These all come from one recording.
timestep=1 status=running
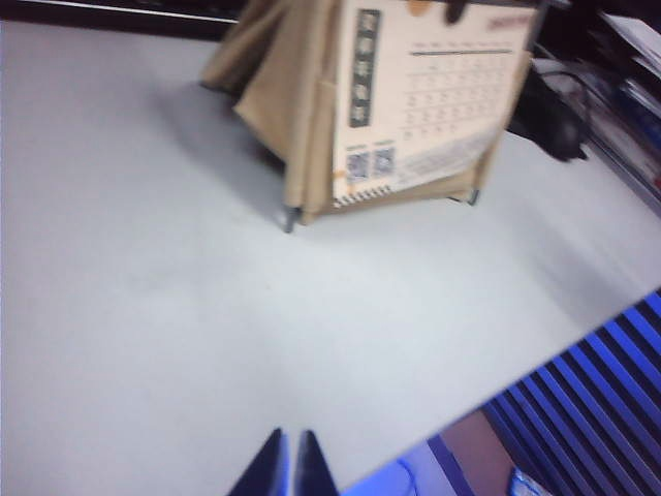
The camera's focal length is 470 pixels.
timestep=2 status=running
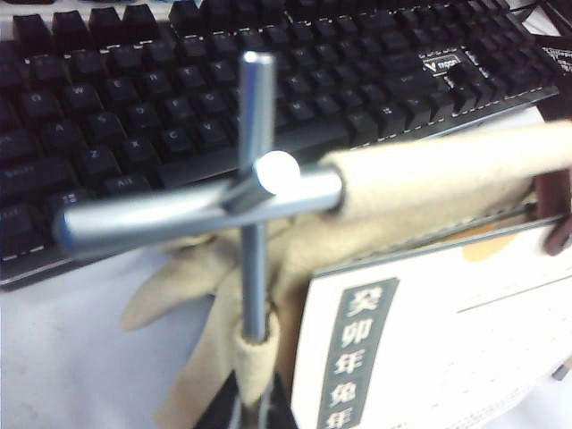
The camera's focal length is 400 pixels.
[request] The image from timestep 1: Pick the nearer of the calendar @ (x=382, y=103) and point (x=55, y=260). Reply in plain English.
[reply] Point (x=55, y=260), by the look of it.
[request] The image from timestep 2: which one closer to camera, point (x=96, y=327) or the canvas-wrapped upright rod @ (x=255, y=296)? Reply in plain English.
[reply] I'd say the canvas-wrapped upright rod @ (x=255, y=296).
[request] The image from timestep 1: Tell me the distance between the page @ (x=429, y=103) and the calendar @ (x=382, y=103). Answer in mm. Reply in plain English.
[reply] That's roughly 42 mm.
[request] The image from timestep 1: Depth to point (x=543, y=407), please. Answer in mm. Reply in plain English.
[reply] Roughly 1198 mm from the viewpoint.
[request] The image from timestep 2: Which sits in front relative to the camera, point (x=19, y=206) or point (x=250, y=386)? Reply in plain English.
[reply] That's point (x=250, y=386).
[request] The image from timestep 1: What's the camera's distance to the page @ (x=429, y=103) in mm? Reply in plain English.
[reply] The depth is 287 mm.
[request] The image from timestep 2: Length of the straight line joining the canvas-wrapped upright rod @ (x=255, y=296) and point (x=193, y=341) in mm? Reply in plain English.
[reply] I get 121 mm.
